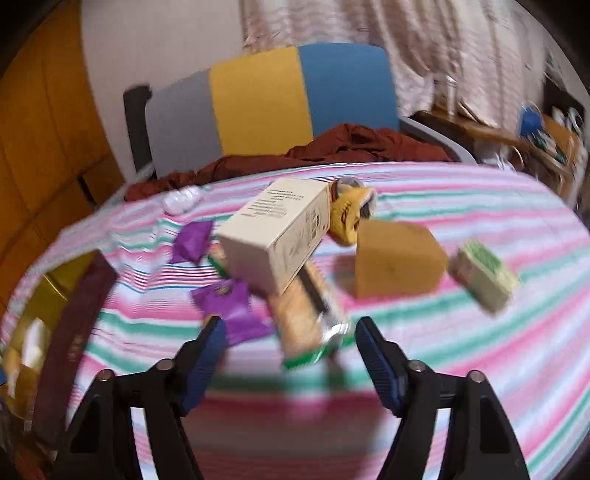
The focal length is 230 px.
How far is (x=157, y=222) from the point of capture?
32.8 centimetres

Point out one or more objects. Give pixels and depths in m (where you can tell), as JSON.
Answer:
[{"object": "clear snack pack", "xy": [306, 318]}, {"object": "white box", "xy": [277, 233], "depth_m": 0.146}]

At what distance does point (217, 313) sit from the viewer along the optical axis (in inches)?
6.14

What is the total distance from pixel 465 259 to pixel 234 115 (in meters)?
0.915

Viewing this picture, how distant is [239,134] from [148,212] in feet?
1.953

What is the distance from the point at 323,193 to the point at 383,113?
84.1 centimetres

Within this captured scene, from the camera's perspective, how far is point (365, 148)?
514mm

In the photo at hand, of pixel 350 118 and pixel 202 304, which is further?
pixel 350 118

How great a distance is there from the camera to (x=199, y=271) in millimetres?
233

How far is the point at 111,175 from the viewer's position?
3.457 ft

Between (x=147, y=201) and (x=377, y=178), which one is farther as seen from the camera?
(x=147, y=201)

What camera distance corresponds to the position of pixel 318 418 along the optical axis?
11.7cm

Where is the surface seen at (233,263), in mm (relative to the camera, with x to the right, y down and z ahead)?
(-45, 5, 176)

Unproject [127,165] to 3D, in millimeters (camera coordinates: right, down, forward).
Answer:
(-1082, -620, 1136)

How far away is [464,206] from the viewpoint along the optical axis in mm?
251

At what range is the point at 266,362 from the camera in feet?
0.499

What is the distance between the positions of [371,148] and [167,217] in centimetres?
50.5

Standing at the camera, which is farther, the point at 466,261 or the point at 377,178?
the point at 377,178
